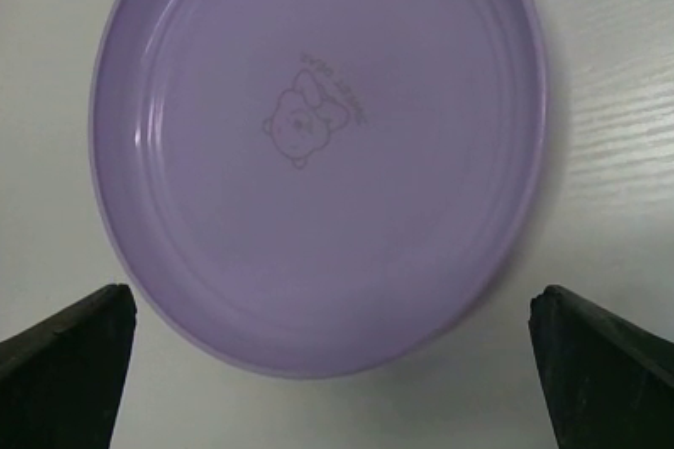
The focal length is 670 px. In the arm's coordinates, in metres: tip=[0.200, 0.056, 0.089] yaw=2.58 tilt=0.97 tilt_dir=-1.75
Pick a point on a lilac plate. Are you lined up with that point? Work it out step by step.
Lilac plate: at (317, 121)
Spot straight below the gripper: (463, 266)
Gap right in the picture ≈ -0.062 m
Gap up in the picture ≈ 0.055 m
Picture right, in the arm's axes = (cos(yaw), sin(yaw)) = (cos(2.58), sin(2.58)) = (-0.846, 0.533)
Picture up, in the arm's axes = (-sin(yaw), cos(yaw)) = (-0.533, -0.846)
Move = gap right × picture right + gap up × picture up = -0.062 × (-0.846, 0.533) + 0.055 × (-0.533, -0.846) = (0.023, -0.080) m
New position = tip + move = (0.200, 0.056) + (0.023, -0.080) = (0.223, -0.024) m
Distance to move = √(0.023² + (-0.080)²) = 0.083 m
Lined up (within 0.02 m)? 0.083 ≥ 0.02, so no
